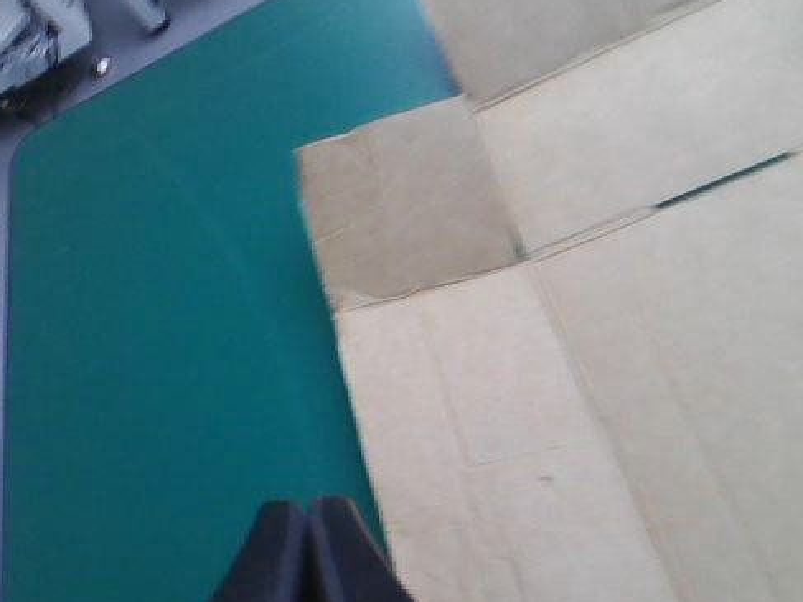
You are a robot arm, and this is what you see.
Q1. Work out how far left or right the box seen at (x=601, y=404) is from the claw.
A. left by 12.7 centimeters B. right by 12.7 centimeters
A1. B.

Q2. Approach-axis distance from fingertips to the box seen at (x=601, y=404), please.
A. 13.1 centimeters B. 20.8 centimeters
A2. B.

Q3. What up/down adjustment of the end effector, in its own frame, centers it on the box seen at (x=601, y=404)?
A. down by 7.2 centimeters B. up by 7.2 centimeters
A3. A.

